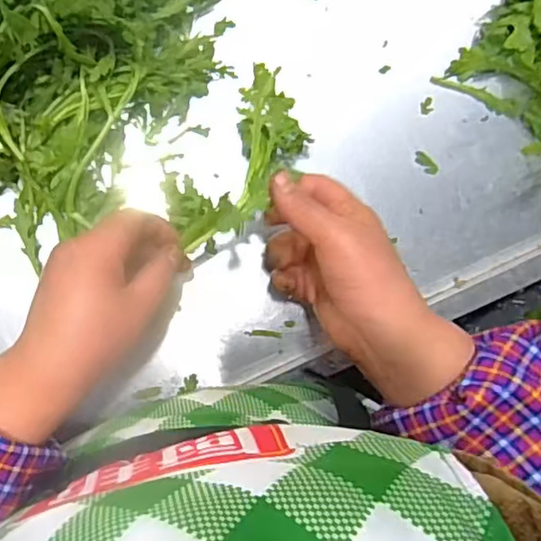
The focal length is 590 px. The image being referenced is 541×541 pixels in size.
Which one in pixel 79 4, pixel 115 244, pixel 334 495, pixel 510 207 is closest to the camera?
pixel 334 495

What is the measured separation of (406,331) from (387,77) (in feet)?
0.776

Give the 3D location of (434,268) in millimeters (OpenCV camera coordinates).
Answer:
(122, 0, 488)

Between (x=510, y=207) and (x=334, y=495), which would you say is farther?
(x=510, y=207)

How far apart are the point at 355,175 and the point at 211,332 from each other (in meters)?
0.164

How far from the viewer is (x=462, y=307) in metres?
0.467

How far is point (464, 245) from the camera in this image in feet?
1.610

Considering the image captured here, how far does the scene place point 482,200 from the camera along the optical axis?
492 mm

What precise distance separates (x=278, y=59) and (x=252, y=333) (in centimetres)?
21.5

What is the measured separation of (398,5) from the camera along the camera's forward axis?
49.3cm

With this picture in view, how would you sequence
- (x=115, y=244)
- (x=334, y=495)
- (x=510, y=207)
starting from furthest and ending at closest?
(x=510, y=207) → (x=115, y=244) → (x=334, y=495)

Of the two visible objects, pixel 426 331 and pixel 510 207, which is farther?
pixel 510 207

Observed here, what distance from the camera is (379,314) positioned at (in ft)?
1.114

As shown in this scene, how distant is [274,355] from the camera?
1.523 feet

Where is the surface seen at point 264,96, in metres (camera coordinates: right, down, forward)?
(-0.007, -0.122, 0.430)

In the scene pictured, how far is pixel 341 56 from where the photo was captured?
0.486m

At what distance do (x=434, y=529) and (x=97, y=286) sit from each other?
20.4 centimetres

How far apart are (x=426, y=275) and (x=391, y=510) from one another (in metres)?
0.293

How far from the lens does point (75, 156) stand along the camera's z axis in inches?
16.73

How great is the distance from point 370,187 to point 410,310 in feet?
0.546

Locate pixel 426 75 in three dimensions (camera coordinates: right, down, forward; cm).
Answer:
(11.5, -14.9, 49.4)

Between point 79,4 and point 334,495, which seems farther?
point 79,4

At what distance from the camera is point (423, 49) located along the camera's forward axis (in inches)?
19.46
